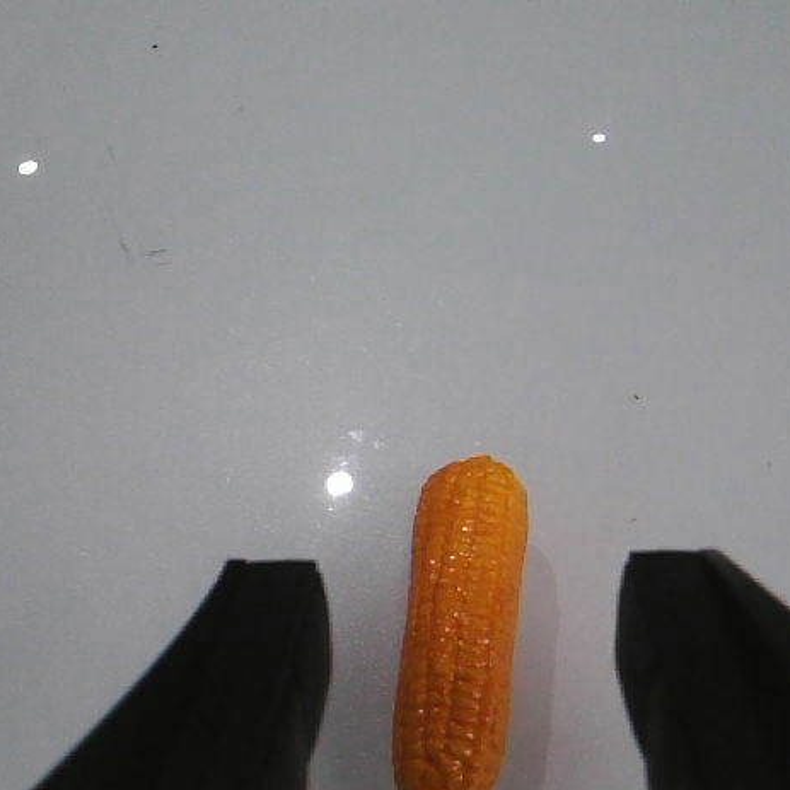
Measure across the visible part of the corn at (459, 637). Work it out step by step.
Physical span: about 4.0 cm
Edge pixels: (405, 632), (517, 644)
Span in the image = sqrt((517 - 405)^2 + (644 - 632)^2) = 113 px
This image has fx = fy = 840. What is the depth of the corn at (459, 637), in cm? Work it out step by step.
Distance from the camera = focal length * physical span / span in the image = 840 * 4.0 / 113 = 29.7 cm
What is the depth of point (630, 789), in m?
0.30
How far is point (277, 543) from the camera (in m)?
0.36
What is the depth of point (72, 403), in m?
0.42
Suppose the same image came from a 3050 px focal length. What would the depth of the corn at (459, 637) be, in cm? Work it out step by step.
Distance from the camera = focal length * physical span / span in the image = 3050 * 4.0 / 113 = 108.0 cm
